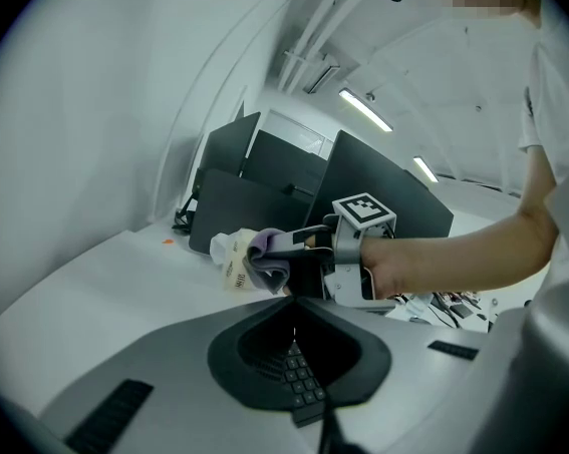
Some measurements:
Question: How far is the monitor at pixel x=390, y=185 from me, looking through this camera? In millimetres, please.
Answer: That's 326 millimeters.

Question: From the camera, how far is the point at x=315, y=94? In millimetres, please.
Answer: It's roughly 2318 millimeters from the lens.

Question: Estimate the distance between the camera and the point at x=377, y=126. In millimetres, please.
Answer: That's 2772 millimeters.

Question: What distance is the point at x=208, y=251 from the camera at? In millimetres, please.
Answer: It's roughly 408 millimeters from the lens.

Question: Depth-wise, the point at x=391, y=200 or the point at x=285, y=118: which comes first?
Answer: The point at x=391, y=200, by the look of it.

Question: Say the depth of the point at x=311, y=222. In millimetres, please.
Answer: Roughly 321 millimeters.

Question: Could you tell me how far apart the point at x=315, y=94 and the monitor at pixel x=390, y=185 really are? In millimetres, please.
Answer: It's about 3182 millimeters.

